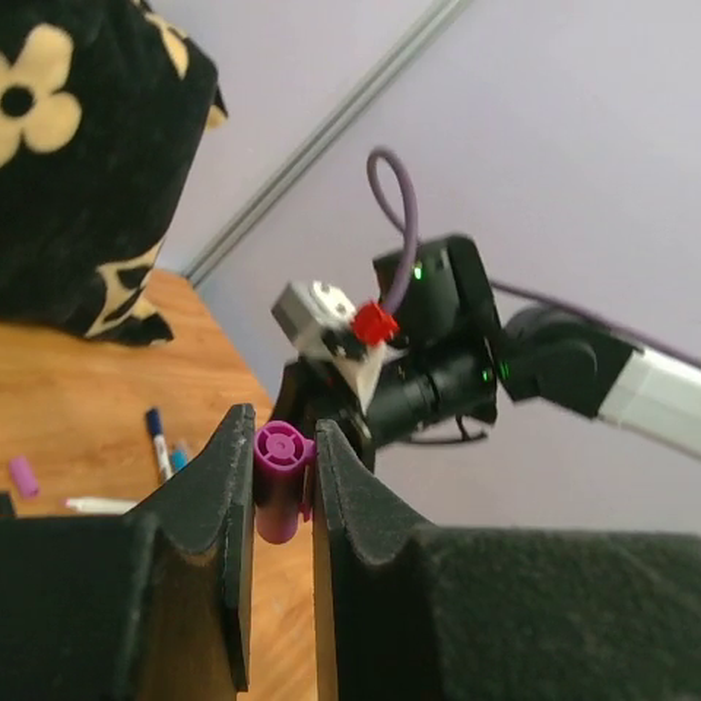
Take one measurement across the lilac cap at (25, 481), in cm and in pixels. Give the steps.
True size ≈ 3.2 cm
Opposite edges: (15, 459), (33, 496)
Size in the image = √((33 − 15)² + (496 − 459)²) = 41 px
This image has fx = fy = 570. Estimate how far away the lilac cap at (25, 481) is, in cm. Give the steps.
Depth = focal length × true size ÷ size in the image = 570 × 3.2 ÷ 41 = 44.5 cm
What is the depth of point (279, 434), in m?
0.124
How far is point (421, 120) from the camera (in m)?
0.882
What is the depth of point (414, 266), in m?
0.369
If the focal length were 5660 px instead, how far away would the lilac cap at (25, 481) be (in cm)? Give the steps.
Depth = focal length × true size ÷ size in the image = 5660 × 3.2 ÷ 41 = 441.8 cm
